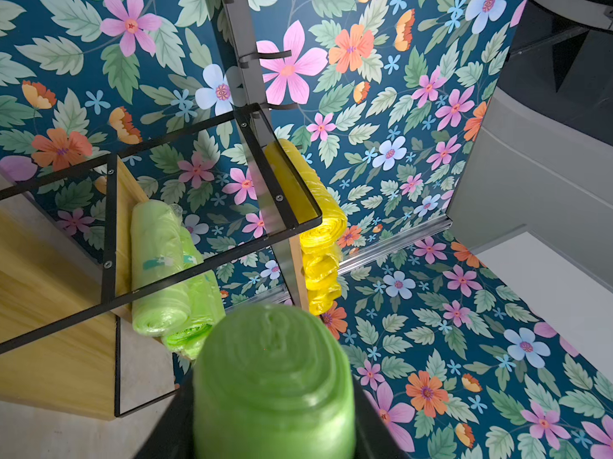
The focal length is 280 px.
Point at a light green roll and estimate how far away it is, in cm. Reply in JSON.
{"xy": [274, 392], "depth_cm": 6.4}
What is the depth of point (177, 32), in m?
0.406
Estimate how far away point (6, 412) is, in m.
0.300
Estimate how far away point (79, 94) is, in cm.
41.5
